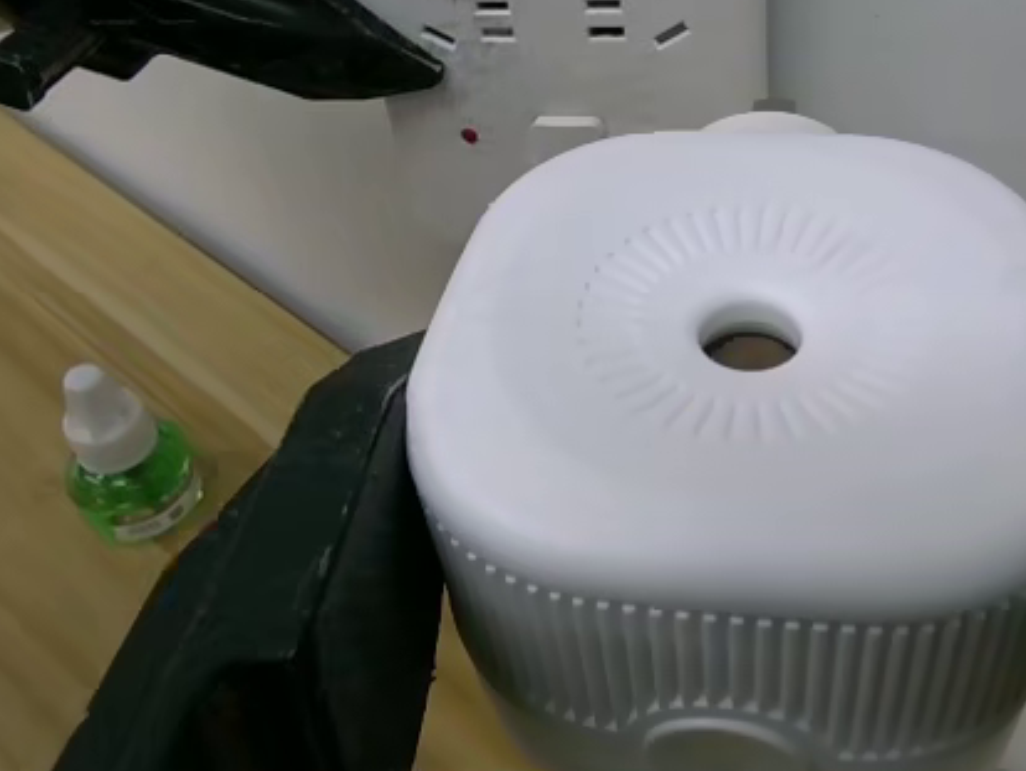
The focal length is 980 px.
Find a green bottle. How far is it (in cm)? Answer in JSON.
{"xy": [135, 482], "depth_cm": 35.2}
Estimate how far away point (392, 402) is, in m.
0.079
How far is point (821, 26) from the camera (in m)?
0.216
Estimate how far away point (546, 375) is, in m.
0.075
